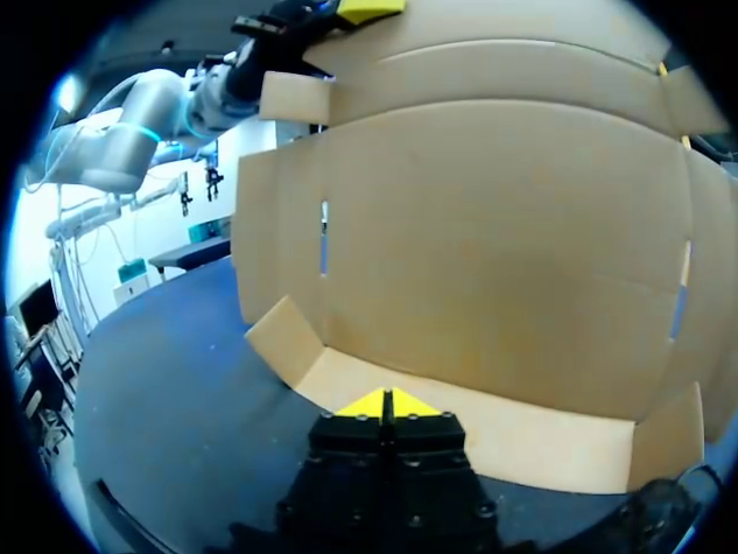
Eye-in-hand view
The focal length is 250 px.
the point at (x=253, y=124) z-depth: 2.798 m
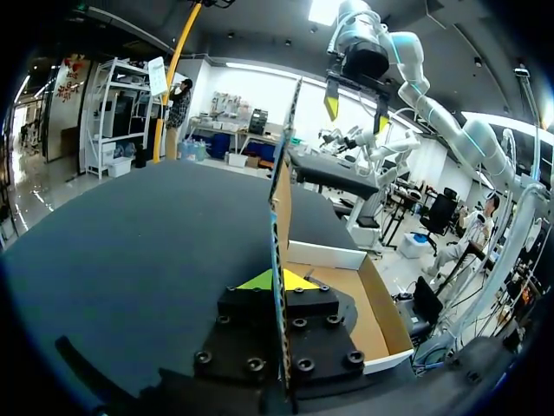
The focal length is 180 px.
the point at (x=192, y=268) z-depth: 0.218 m
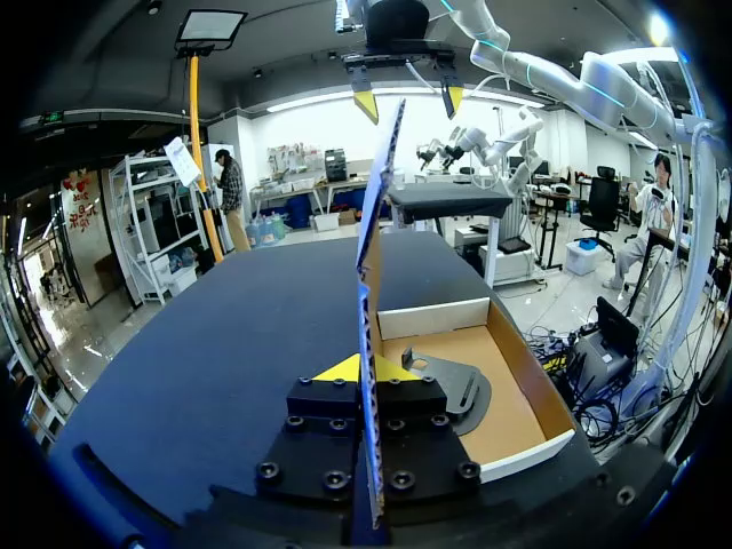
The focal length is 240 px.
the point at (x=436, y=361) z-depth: 0.205 m
